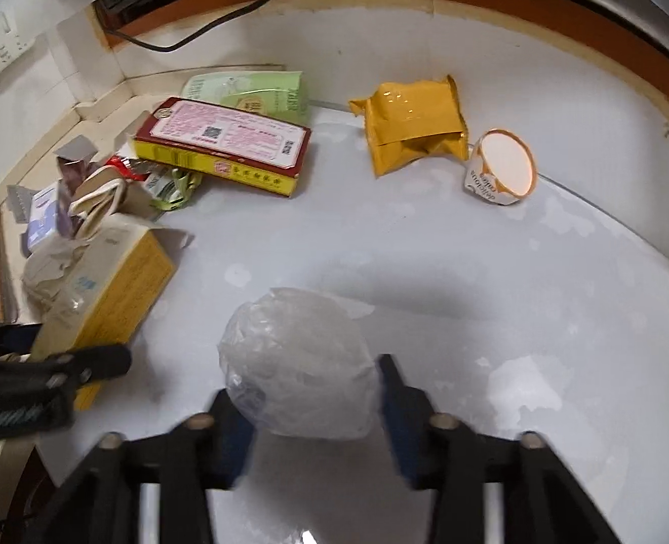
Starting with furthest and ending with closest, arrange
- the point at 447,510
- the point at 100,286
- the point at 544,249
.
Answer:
the point at 544,249, the point at 100,286, the point at 447,510

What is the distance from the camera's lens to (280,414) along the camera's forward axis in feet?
0.287

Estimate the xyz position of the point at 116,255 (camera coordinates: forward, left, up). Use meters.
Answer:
(0.144, 0.123, 0.010)

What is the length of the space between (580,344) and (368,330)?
0.127m

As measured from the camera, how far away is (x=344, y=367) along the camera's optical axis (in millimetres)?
93

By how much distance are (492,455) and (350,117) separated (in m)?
0.273

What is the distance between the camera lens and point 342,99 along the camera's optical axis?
25.7 centimetres

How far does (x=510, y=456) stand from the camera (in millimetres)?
64

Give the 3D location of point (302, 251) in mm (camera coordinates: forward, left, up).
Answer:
(183, 19, 12)

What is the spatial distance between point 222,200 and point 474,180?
178mm

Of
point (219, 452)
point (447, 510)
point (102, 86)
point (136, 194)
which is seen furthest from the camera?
point (102, 86)

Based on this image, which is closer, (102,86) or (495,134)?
(495,134)

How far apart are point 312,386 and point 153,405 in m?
0.112

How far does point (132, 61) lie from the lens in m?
0.349

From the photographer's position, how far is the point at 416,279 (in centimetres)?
16.6

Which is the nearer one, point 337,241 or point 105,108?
point 337,241

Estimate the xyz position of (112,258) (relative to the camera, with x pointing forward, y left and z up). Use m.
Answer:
(0.143, 0.126, 0.009)

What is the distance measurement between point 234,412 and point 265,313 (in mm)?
33

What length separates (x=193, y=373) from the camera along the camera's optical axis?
14.8 centimetres

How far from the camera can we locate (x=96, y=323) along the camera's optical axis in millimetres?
127

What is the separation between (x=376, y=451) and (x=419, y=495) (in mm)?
30

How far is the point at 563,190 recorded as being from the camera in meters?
0.193

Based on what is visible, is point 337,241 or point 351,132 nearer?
point 337,241
